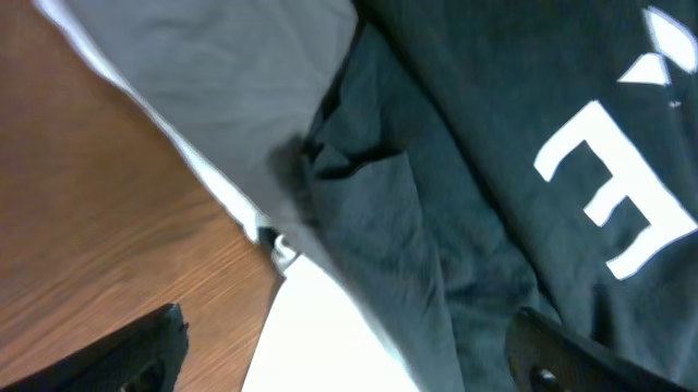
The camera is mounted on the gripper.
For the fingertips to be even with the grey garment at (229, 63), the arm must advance 10.4 cm.
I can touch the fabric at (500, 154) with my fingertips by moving 8.2 cm right, 1.2 cm up and 11.0 cm forward.
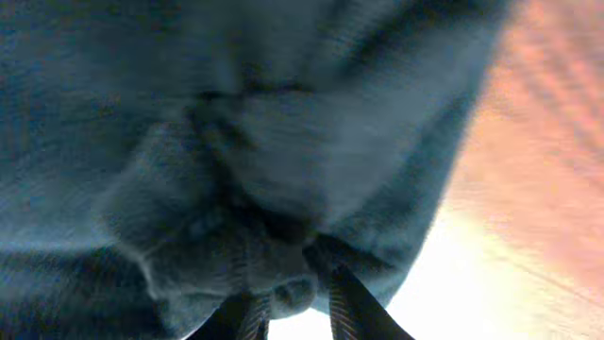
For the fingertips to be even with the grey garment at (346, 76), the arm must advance 3.6 cm.
